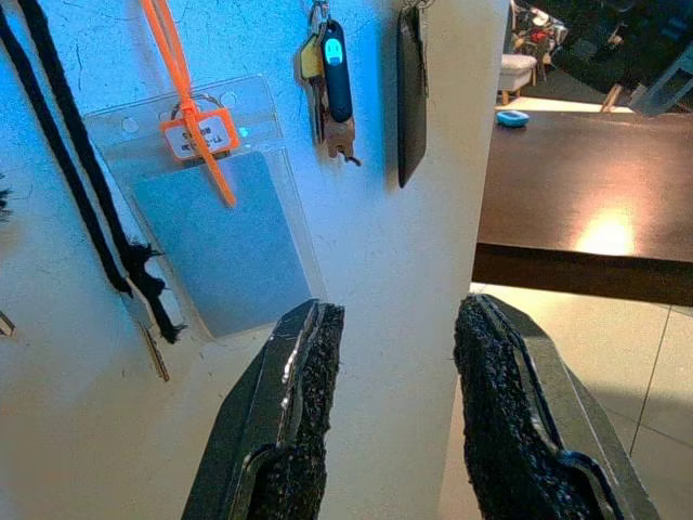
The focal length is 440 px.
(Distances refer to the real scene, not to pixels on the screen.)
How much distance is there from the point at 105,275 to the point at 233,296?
5.0 cm

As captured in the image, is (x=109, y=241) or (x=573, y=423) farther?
(x=109, y=241)

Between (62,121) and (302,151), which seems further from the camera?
(302,151)

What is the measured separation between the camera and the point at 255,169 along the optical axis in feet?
0.52

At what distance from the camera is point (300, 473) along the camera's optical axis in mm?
72

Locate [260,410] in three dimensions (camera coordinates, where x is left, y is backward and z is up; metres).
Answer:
(0.015, -0.074, -0.026)

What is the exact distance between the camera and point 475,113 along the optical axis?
375 millimetres

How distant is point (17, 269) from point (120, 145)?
47 millimetres

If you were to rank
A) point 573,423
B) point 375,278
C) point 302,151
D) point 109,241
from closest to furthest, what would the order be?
point 573,423 < point 109,241 < point 302,151 < point 375,278

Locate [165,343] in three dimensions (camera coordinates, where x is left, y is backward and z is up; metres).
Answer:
(0.075, -0.176, -0.035)

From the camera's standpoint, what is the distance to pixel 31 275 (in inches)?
5.04

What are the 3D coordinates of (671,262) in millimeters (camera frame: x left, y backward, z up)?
(-358, -490, -7)

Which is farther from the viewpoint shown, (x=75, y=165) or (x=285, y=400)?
(x=75, y=165)

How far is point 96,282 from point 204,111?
0.220ft

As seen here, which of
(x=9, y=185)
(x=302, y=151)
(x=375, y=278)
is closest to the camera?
(x=9, y=185)

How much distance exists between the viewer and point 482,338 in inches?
3.54

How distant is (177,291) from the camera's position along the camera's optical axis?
0.568 feet

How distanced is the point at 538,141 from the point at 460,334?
0.88 metres

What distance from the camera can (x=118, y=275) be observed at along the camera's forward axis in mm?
152

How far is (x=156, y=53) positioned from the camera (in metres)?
0.14

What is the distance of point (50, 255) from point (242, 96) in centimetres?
8.7

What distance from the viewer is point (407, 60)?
240 mm

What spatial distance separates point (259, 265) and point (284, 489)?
0.12 meters
